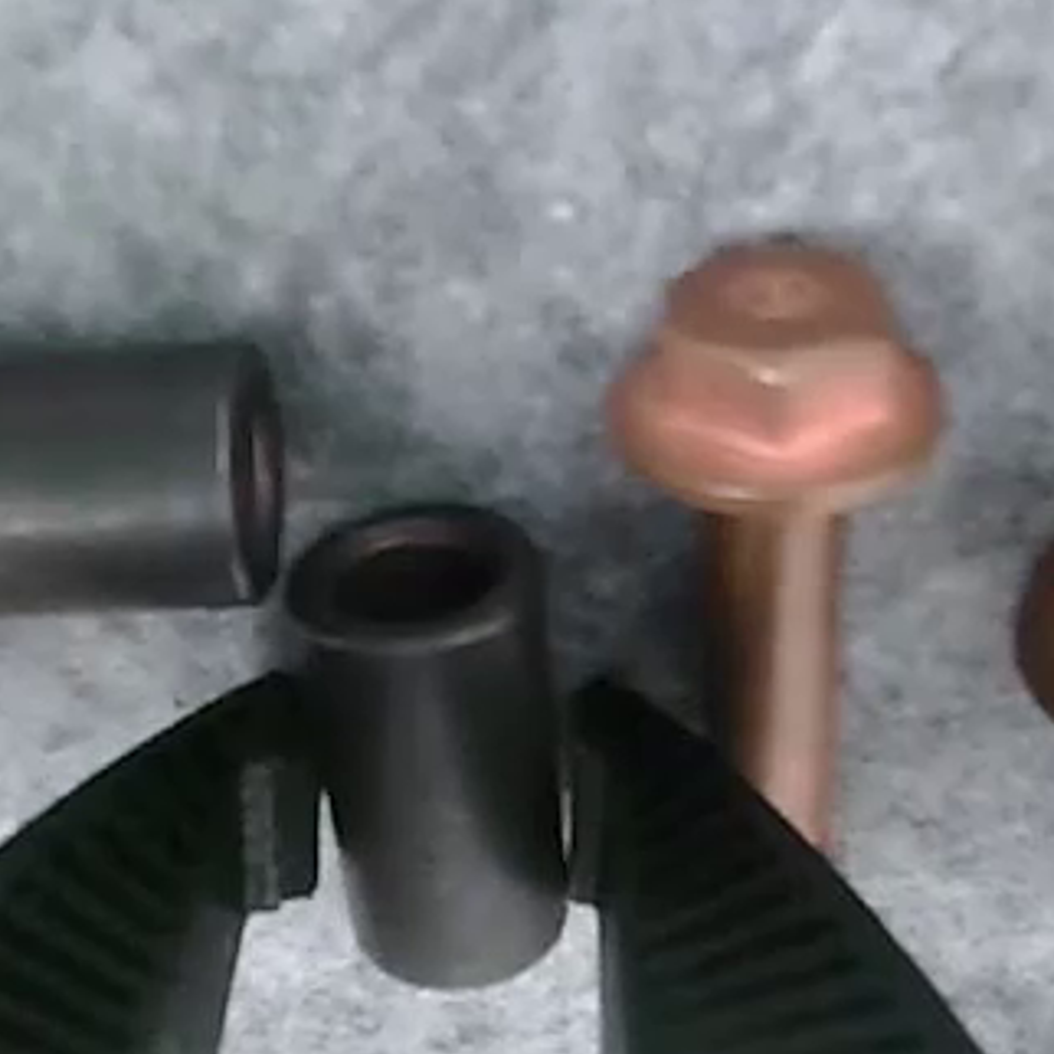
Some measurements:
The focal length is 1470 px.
**Tell me the width of the black metal sleeve in the real world. (Unit: centimetres) No need to be exact. Digits only.**
2

